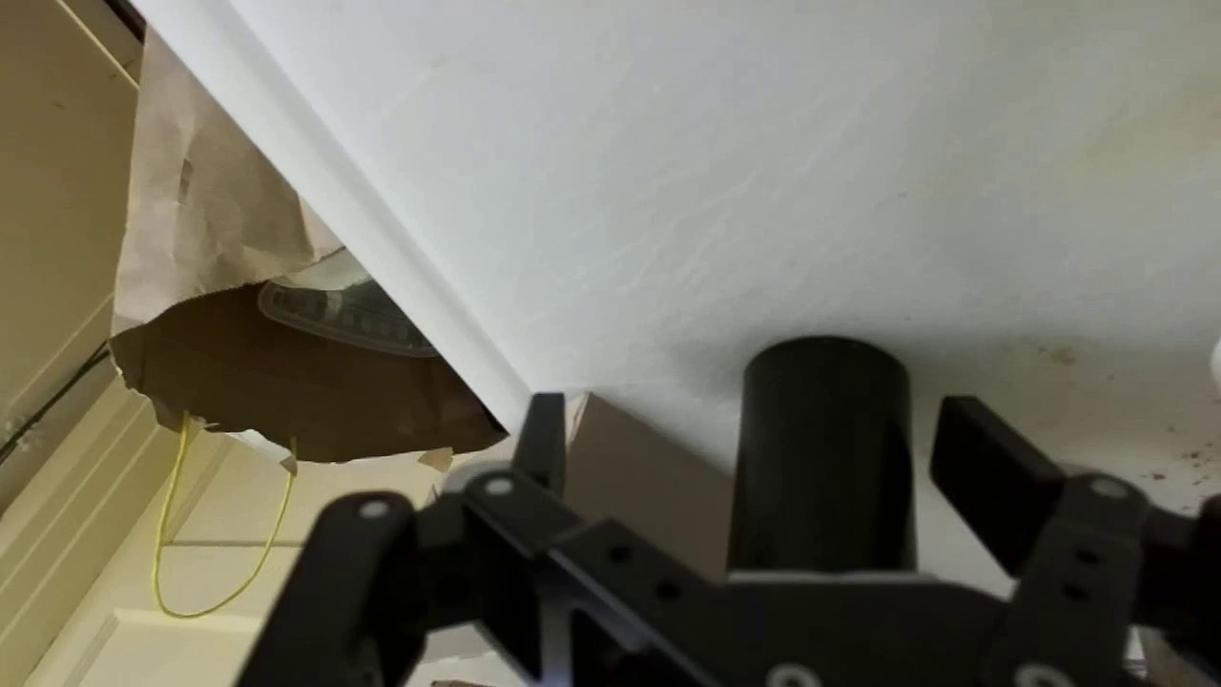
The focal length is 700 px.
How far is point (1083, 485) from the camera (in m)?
0.117
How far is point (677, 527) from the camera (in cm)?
20.5
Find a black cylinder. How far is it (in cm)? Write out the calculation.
Pixel: (824, 521)
Edges: (738, 454), (909, 454)
Size in pixels = 909 - 738 = 171 px
Physical size ≈ 3.7 cm
Distance from the camera = focal length · physical size / size in pixels = 700 · 3.7 / 171 = 15.1 cm
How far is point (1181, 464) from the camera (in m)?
0.177
